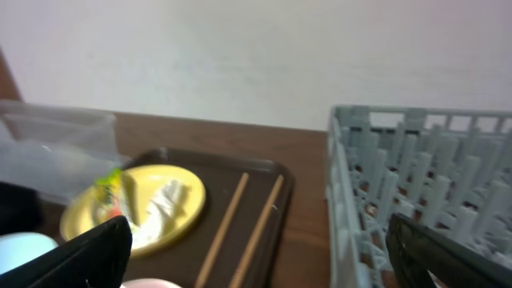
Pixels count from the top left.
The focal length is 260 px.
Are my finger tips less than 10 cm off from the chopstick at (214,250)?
no

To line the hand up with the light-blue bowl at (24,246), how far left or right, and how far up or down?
24.8 cm to the left / 14.6 cm down

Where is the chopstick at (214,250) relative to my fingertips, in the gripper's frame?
4.9 cm to the left / 17.7 cm down / 15.8 cm forward

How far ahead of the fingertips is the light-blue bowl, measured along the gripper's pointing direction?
13.2 cm

